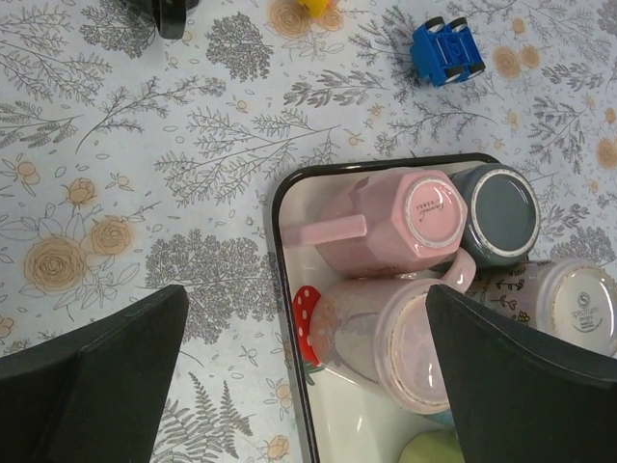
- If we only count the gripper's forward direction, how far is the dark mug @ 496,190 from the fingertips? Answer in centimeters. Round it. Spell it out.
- sixteen centimetres
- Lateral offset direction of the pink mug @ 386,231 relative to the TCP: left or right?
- right
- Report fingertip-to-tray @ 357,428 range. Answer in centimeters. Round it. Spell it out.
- twenty-six centimetres
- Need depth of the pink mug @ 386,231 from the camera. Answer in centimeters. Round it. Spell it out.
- twenty-seven centimetres
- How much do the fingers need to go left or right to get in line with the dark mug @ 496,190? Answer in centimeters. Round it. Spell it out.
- right fifteen centimetres
